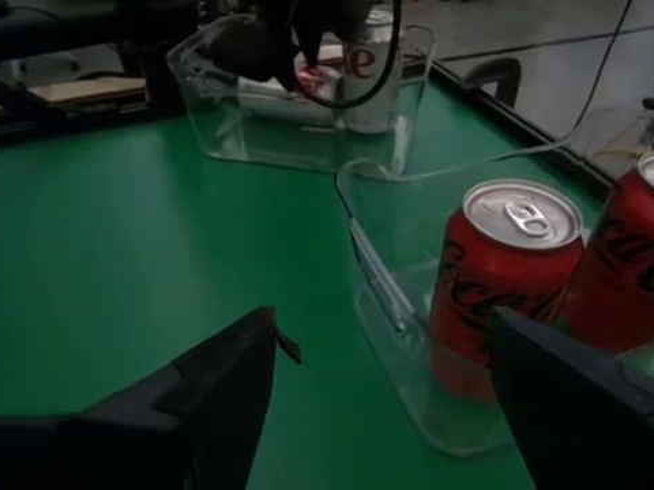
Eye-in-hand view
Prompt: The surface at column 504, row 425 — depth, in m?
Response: 0.259

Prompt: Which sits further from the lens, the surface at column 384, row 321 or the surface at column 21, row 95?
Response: surface at column 21, row 95

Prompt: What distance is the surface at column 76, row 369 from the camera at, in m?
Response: 0.303

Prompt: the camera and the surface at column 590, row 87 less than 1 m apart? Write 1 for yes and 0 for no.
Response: 0

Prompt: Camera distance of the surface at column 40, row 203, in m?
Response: 0.445

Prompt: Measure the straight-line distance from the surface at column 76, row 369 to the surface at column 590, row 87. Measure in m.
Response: 3.086

